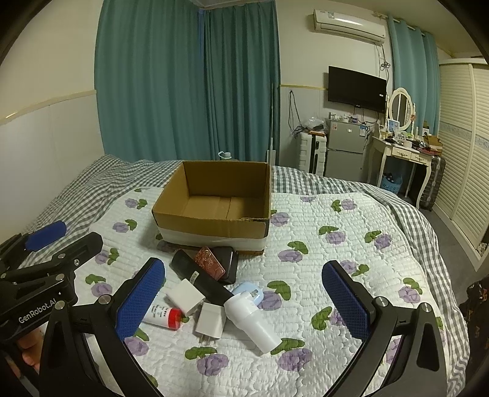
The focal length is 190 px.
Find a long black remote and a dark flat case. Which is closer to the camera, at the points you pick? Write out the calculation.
Long black remote: at (198, 279), depth ≈ 30.2 cm
Dark flat case: at (229, 262), depth ≈ 33.6 cm
Comparison: 30.2 < 33.6
Closer to the camera: long black remote
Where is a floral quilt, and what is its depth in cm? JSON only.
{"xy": [351, 232], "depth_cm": 38.8}
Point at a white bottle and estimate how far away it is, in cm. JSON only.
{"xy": [251, 320], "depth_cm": 22.2}
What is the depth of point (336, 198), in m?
0.482
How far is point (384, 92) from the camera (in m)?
1.405
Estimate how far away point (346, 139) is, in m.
1.596
